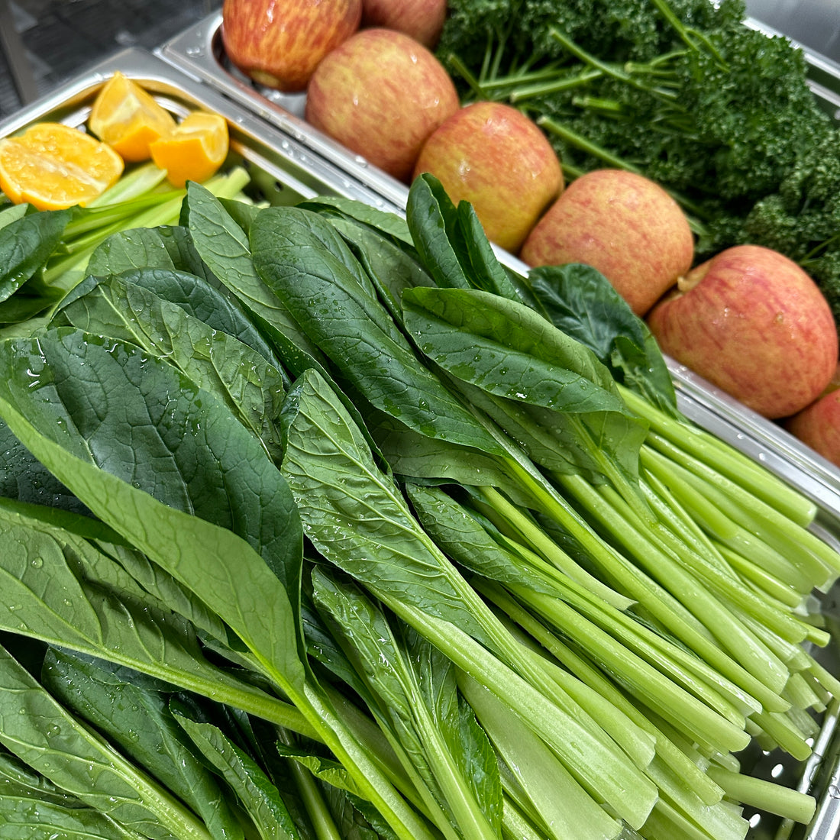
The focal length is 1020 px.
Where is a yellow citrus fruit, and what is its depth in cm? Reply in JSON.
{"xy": [127, 117], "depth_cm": 58.8}
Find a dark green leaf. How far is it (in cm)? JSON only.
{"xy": [360, 507], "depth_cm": 40.0}
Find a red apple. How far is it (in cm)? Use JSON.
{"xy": [616, 234], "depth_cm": 56.1}
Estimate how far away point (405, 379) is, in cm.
41.6
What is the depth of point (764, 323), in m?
0.535
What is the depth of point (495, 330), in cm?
42.4
